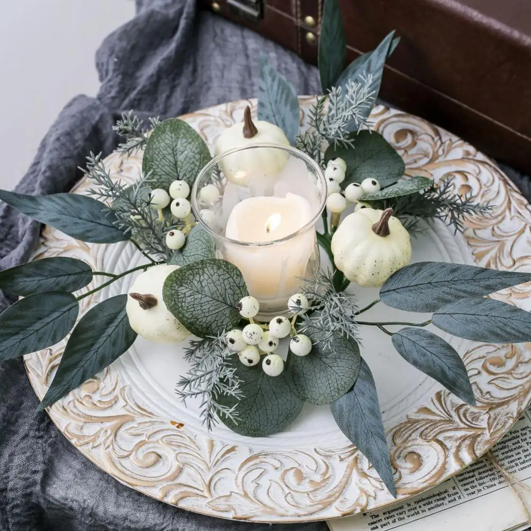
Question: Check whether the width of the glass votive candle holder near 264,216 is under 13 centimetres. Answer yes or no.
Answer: yes

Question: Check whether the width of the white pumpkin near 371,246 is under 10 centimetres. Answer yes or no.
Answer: yes

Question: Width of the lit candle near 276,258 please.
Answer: about 5.5 centimetres

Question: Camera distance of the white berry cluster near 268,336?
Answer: about 62.7 centimetres

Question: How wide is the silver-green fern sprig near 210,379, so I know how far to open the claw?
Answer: about 3.6 centimetres

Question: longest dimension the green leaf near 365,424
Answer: about 8.0 centimetres

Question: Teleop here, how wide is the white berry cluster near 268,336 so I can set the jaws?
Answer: about 5.3 centimetres

